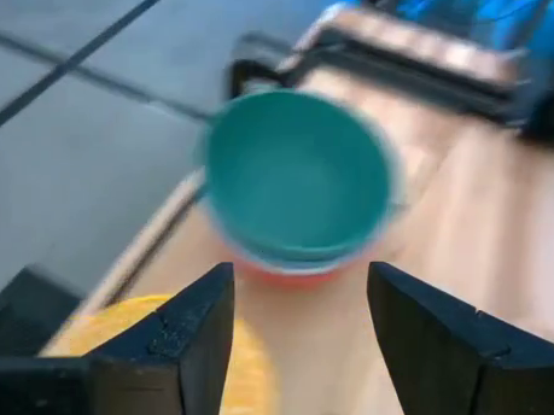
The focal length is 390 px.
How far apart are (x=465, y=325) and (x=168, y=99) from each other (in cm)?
166.9

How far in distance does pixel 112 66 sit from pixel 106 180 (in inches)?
24.68

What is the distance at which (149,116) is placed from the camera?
152.9 cm

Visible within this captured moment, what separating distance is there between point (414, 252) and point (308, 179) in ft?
0.602

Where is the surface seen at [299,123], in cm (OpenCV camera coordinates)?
(1.9, -7.1, 33.4)

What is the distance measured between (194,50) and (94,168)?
78.4 centimetres

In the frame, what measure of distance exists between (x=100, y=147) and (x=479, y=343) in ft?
5.032

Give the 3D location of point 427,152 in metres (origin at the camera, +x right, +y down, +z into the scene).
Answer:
(0.204, -0.075, 0.536)

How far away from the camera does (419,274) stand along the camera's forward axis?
428 mm

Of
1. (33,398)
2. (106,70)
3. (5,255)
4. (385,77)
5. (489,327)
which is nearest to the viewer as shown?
(33,398)

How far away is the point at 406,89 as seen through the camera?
0.606 metres

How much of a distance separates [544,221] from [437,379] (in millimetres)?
513

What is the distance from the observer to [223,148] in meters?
0.310

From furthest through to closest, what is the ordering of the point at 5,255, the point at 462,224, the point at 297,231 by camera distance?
the point at 5,255, the point at 462,224, the point at 297,231

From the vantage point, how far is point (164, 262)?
1.184 ft

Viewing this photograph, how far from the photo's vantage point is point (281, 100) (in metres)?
0.320

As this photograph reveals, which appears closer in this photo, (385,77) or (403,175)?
(403,175)

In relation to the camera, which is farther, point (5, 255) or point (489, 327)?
point (5, 255)

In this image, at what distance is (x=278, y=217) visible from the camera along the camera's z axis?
1.037 feet

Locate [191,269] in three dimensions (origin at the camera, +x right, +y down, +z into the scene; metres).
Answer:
(-0.080, 0.058, 0.359)

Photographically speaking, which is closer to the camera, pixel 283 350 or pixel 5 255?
pixel 283 350

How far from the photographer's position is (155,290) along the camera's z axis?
0.345 m

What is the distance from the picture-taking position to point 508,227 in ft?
1.564
